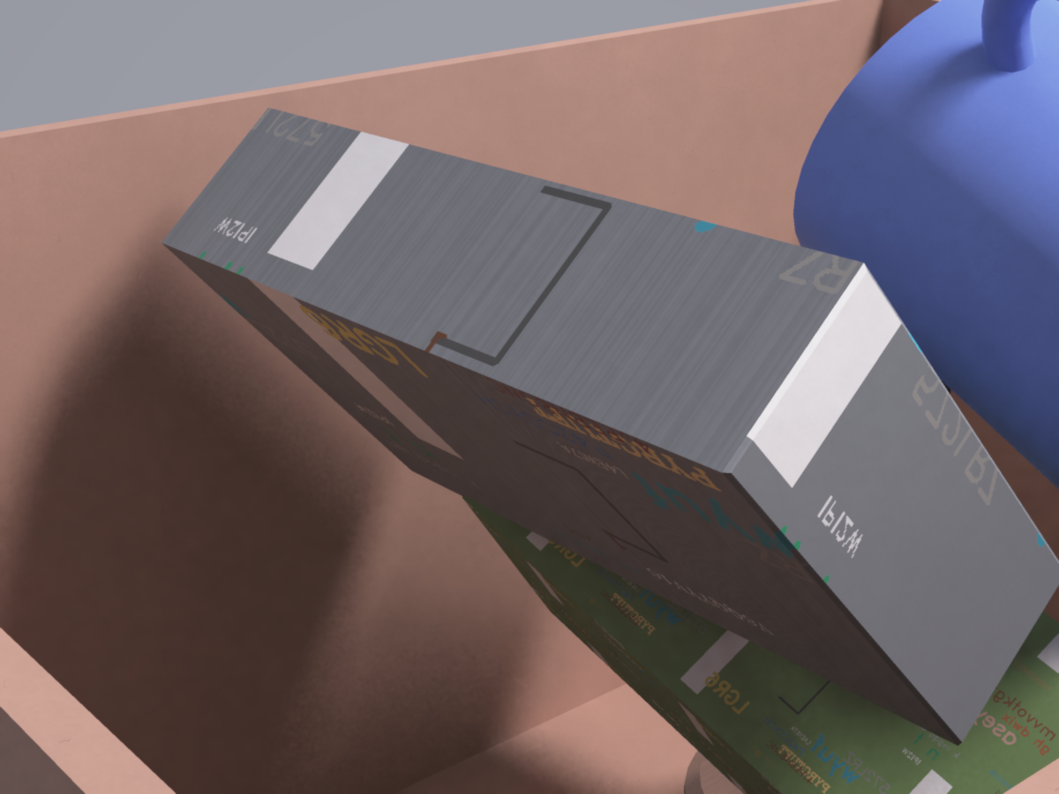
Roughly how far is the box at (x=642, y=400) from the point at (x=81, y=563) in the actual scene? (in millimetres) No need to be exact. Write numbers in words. Two hundred two millimetres.
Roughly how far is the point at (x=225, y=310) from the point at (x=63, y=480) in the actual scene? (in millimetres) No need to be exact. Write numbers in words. Fifty-seven millimetres.
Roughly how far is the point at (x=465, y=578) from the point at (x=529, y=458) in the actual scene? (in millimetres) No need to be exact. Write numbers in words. One hundred eighty-one millimetres.
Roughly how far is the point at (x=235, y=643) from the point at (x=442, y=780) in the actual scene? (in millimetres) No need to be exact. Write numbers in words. Ninety-six millimetres.
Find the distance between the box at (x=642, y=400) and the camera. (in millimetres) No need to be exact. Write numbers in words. Two hundred sixty-three millimetres.
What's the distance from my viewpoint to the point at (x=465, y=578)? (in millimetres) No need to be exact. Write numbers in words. Four hundred ninety-nine millimetres.
